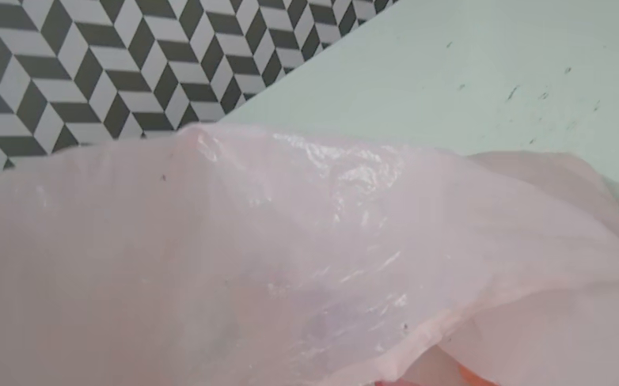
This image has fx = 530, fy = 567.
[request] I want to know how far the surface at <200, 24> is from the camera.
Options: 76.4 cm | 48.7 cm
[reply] 48.7 cm
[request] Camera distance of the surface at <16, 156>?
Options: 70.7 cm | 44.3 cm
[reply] 44.3 cm
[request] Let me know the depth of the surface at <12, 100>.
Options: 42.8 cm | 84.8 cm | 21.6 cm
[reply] 42.8 cm
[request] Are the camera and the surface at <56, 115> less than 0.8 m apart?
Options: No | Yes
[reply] Yes
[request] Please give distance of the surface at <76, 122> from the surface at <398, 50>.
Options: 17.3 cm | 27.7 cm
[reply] 27.7 cm
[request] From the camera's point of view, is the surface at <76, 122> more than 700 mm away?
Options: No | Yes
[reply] No
